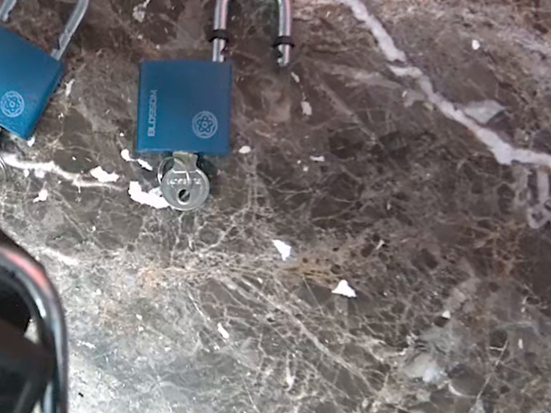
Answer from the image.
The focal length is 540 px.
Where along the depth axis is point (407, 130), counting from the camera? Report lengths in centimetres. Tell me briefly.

24.0cm or so.

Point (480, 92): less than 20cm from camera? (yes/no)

no

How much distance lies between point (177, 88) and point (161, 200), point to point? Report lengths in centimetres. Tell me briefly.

roughly 4.4cm

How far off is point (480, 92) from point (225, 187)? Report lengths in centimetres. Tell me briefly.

roughly 10.4cm

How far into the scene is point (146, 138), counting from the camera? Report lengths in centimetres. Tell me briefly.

Around 21.2cm.

